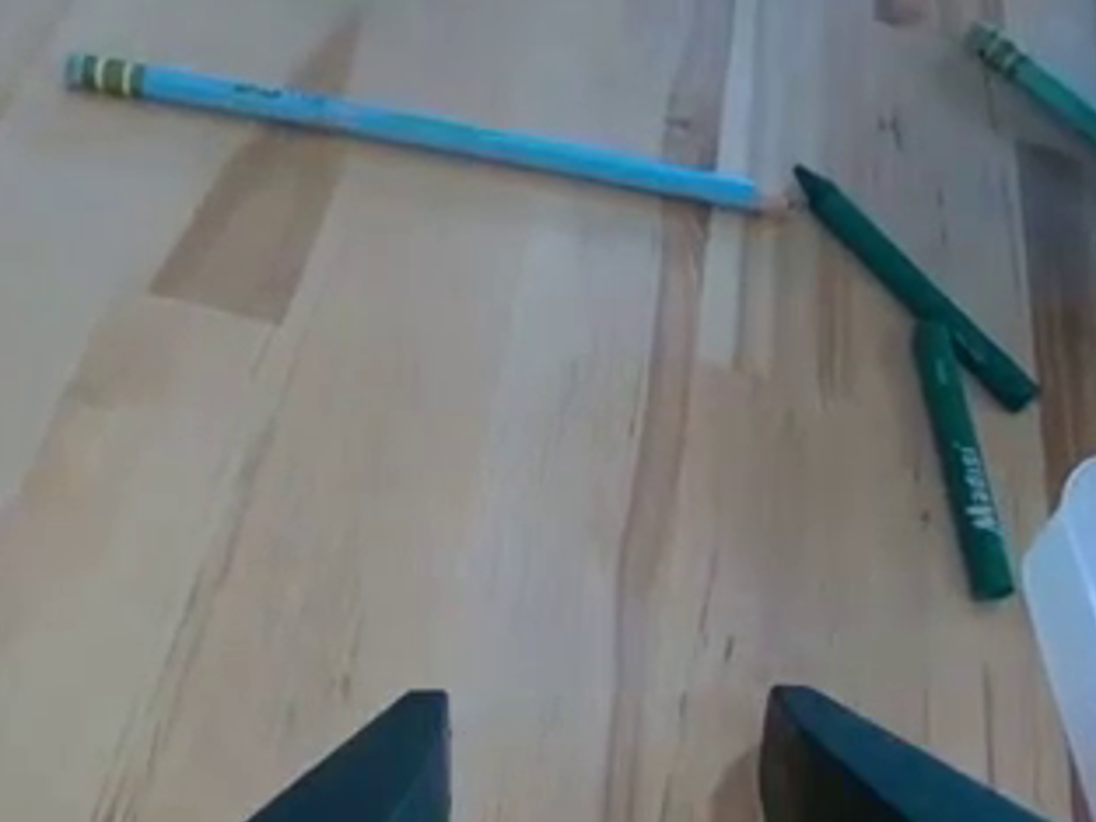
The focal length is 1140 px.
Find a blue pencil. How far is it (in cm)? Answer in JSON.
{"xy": [117, 78], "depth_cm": 28.0}
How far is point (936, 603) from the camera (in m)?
0.24
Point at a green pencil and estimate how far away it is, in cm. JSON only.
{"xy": [996, 372], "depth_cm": 27.8}
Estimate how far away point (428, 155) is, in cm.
28.9
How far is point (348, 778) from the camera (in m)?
0.09
